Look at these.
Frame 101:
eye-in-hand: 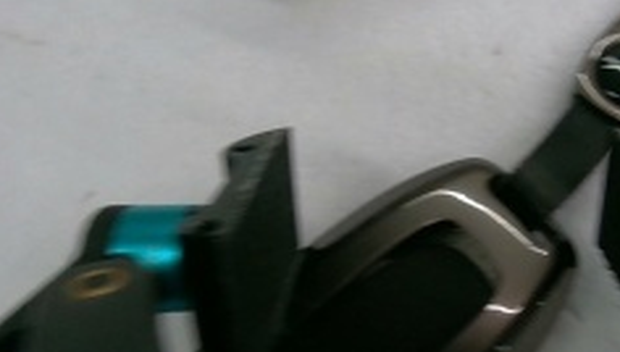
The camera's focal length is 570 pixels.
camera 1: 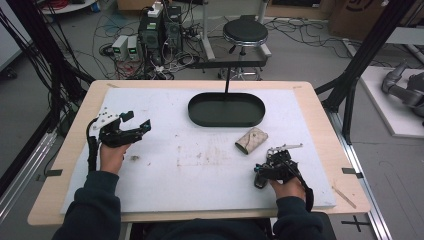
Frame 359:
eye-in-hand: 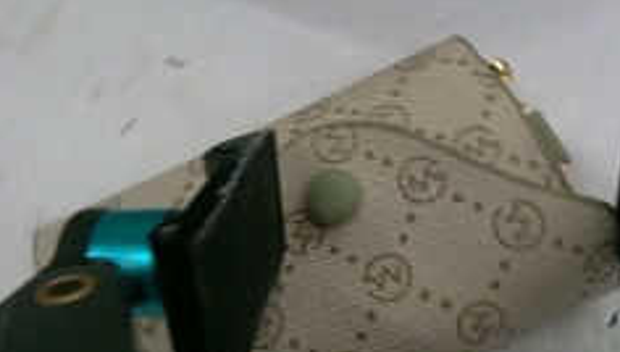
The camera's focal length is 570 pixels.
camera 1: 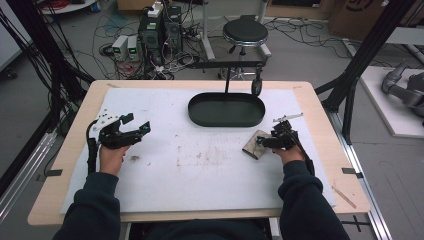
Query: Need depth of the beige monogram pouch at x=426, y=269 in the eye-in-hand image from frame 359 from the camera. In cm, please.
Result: 9.1 centimeters
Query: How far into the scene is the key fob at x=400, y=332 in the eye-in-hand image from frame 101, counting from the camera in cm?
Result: 8.6 centimeters
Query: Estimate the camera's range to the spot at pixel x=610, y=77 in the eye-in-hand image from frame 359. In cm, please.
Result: 12.9 centimeters
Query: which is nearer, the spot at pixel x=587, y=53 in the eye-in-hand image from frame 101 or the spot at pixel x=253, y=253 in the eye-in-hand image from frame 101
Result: The spot at pixel x=253, y=253 in the eye-in-hand image from frame 101
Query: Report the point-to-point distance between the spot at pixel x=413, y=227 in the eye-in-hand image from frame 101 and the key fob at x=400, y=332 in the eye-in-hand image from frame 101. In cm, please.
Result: 1.7 centimeters
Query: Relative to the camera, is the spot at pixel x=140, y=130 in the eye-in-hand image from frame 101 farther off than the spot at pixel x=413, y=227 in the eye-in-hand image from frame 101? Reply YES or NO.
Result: YES
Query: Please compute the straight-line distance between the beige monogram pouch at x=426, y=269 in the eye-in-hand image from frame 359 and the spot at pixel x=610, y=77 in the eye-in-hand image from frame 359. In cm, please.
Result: 7.6 centimeters
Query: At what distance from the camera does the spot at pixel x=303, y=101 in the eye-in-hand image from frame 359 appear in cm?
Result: 14.5 centimeters
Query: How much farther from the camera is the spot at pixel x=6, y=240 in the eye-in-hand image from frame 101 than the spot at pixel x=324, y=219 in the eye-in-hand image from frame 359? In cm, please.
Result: 3.8 centimeters
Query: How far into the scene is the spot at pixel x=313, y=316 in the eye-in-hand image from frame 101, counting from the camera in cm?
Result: 9.0 centimeters
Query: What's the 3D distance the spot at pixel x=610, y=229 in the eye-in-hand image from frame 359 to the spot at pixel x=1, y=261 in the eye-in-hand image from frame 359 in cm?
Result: 13.5 centimeters
